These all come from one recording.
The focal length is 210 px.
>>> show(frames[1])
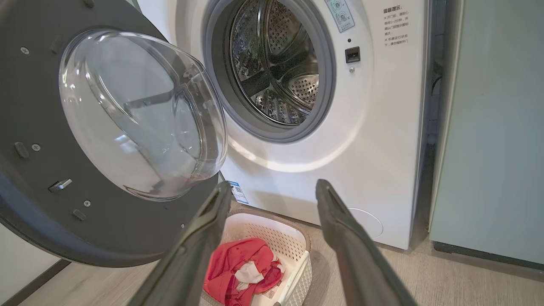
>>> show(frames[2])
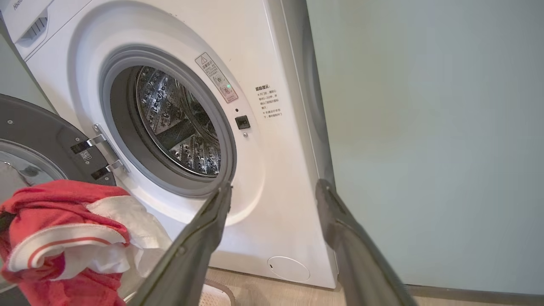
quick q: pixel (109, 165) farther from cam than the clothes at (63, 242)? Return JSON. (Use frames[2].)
{"result": true}
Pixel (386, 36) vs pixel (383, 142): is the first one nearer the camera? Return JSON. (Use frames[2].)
{"result": true}
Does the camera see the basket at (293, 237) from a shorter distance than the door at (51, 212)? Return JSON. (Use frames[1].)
{"result": false}
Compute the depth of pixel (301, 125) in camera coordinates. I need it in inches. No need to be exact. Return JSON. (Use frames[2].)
{"result_in": 12}
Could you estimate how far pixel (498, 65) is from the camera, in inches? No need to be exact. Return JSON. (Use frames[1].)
{"result_in": 9}
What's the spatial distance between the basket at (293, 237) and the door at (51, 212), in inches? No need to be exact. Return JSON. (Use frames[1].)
{"result_in": 18}
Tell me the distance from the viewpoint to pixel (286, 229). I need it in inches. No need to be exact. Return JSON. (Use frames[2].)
{"result_in": 17}
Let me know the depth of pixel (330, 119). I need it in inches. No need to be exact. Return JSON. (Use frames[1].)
{"result_in": 16}
